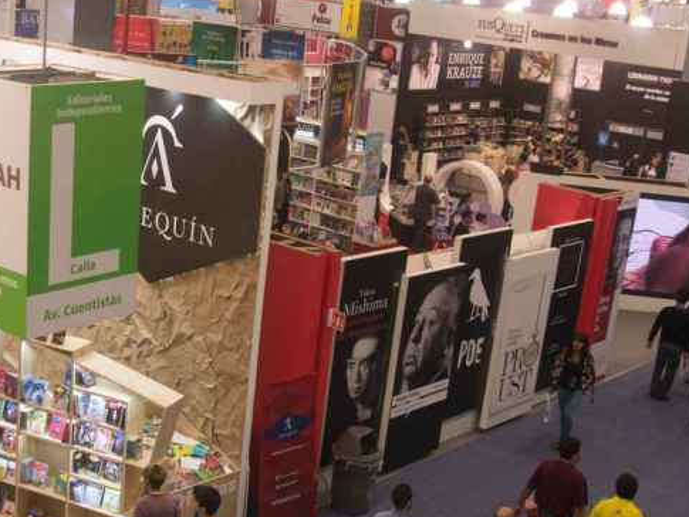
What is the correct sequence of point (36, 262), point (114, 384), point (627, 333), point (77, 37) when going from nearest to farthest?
point (36, 262)
point (114, 384)
point (77, 37)
point (627, 333)

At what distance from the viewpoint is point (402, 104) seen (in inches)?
819

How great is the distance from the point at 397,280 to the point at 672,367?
4.05 meters

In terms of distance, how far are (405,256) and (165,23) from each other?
11191mm

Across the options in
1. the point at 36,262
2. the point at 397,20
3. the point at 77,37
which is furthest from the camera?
the point at 397,20

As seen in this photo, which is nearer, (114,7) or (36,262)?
(36,262)

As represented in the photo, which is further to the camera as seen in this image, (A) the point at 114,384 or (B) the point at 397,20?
(B) the point at 397,20

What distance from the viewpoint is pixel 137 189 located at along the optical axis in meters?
6.17

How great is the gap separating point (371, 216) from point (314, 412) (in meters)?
6.22

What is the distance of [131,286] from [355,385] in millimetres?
2679

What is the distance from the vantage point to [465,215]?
49.2ft

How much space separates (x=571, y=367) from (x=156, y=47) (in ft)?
35.9

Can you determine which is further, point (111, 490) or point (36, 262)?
point (111, 490)

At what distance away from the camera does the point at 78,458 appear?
711 cm

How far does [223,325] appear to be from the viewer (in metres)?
7.71

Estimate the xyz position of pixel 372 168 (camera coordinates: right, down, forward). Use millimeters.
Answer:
(338, -1110, 14103)

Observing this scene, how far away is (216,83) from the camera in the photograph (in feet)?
24.0

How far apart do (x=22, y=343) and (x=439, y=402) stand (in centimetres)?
378

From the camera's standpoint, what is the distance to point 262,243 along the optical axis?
7.45 meters

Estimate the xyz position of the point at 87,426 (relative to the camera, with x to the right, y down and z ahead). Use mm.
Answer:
(-1634, 1073, 7069)

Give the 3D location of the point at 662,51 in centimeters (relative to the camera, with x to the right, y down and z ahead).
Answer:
(475, -310, 1775)

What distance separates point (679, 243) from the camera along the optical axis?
46.7 ft

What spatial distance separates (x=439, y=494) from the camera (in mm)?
8874
